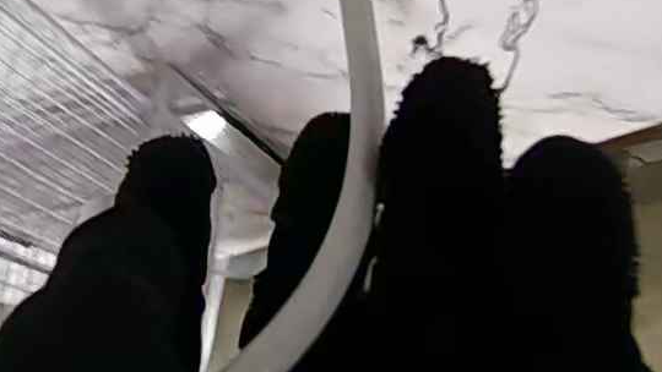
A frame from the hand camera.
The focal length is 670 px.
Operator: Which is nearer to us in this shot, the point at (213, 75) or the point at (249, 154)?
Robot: the point at (213, 75)
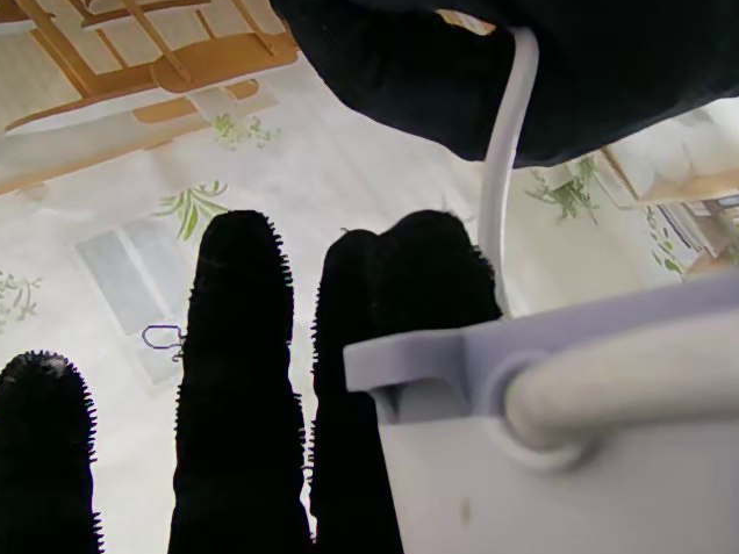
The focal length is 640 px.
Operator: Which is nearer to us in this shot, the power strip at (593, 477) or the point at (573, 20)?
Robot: the power strip at (593, 477)
